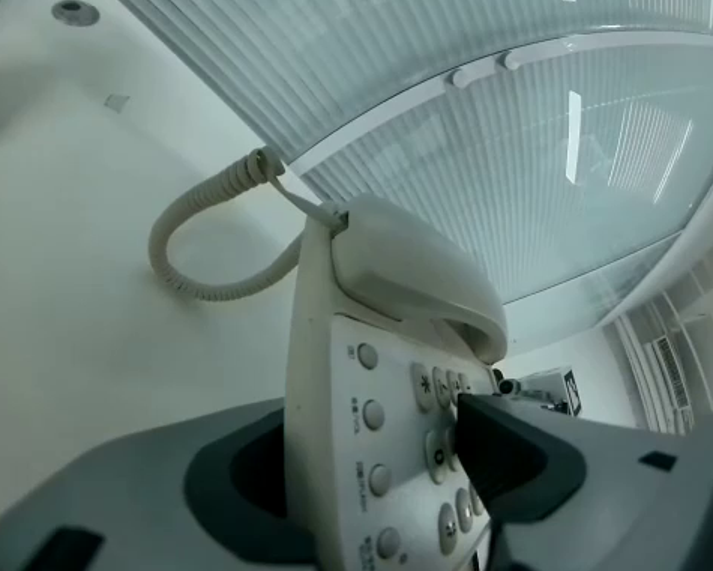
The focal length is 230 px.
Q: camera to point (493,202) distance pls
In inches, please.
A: Point (493,202) sits about 19.1 in away.
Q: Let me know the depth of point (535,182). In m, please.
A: Somewhere near 0.422 m.
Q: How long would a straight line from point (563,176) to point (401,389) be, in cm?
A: Roughly 66.6 cm in a straight line.
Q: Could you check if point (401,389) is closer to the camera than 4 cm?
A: no
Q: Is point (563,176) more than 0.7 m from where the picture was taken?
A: no
